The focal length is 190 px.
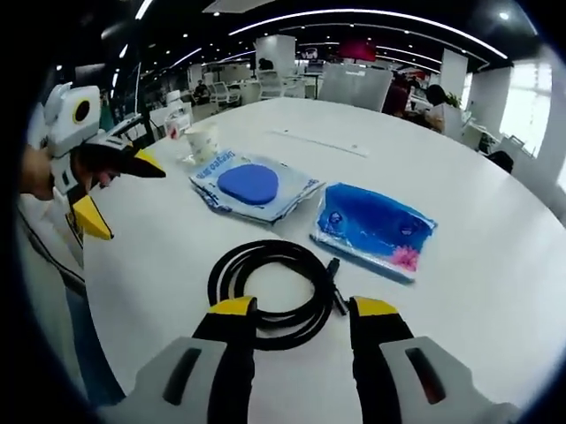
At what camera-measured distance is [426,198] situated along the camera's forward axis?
0.285m

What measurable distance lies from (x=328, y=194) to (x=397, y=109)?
75.74 inches

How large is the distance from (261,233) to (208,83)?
564.8 cm

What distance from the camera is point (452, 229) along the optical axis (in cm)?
23.0

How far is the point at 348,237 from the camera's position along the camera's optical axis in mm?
206

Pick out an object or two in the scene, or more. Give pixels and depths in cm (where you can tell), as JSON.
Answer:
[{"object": "coiled black cable", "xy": [272, 291]}, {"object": "blue tissue pack", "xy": [376, 225], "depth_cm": 20.1}]

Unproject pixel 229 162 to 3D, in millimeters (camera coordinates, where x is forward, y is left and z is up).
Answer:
(332, 135, 103)

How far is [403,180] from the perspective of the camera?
1.057 feet

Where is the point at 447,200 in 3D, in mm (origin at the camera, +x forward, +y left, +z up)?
(282, -289, 29)

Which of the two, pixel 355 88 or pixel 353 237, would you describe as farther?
pixel 355 88

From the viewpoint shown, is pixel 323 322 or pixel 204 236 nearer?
pixel 323 322

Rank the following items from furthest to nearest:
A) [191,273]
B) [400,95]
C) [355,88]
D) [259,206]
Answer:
[400,95] > [355,88] > [259,206] > [191,273]

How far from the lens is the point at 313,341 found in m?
0.139

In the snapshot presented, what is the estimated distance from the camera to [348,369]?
120 millimetres

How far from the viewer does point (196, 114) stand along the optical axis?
3.568m

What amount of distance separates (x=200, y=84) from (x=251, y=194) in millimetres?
5663

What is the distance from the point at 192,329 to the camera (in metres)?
0.137

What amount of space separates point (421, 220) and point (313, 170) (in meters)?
0.213
